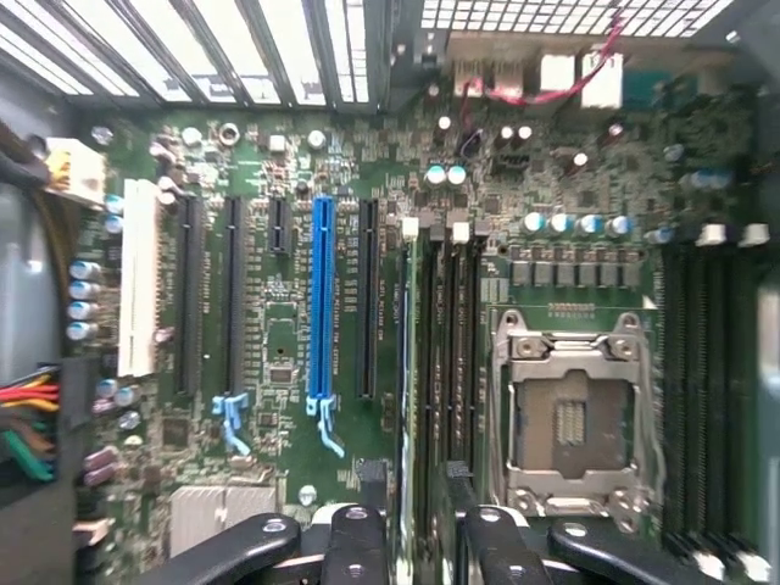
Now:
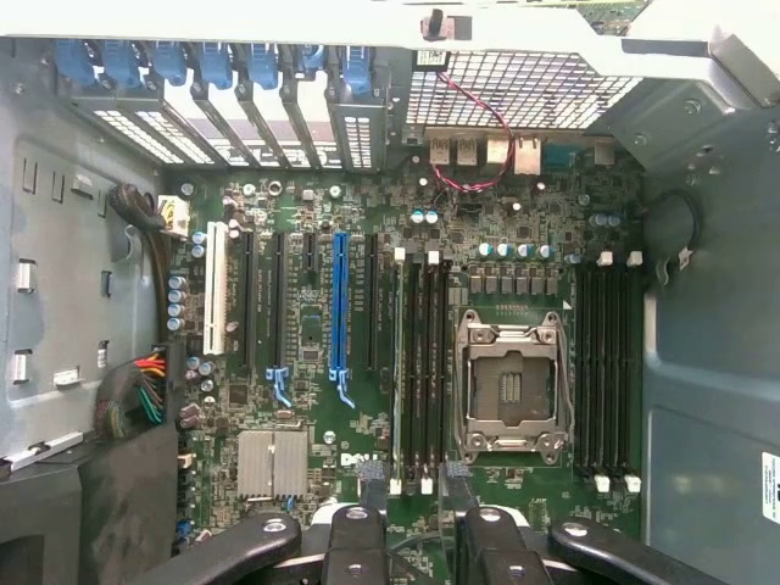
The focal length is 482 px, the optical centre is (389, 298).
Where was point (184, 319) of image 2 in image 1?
[97, 324]
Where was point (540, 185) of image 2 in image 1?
[614, 129]
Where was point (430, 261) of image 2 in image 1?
[456, 238]
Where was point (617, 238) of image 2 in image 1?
[720, 207]
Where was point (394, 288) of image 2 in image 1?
[401, 278]
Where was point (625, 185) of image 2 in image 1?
[732, 132]
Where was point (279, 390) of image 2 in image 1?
[232, 429]
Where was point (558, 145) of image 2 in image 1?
[643, 68]
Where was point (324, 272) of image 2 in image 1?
[301, 255]
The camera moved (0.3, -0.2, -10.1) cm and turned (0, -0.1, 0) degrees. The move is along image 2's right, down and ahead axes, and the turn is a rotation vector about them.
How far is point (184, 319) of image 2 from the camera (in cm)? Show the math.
In image 1: (97, 324)
Lens distortion: small
With the camera's turn undone = (97, 324) rotated by (0, 0.1, 0) degrees = (98, 324)
Parallax in x = 98 - 184 = -86 px
Pixels from centre = 98 - 389 = -291 px
Depth = (focal length * move right - pixels from centre * move ahead) / parallax = (482 * 0.3 - (-291) * (-10.1)) / (-86) = (144.6 - 2939.1) / (-86) = -2794.5 / (-86) = 32.5 cm
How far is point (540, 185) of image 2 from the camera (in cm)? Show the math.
In image 1: (614, 129)
Lens distortion: small
With the camera's turn undone = (614, 129) rotated by (0, 0.1, 0) degrees = (615, 129)
Parallax in x = 615 - 540 = 75 px
Pixels from centre = 615 - 389 = 226 px
Depth = (focal length * move right - pixels from centre * move ahead) / parallax = (482 * 0.3 - 226 * (-10.1)) / 75 = (144.6 - (-2282.6)) / 75 = 2427.2 / 75 = 32.4 cm
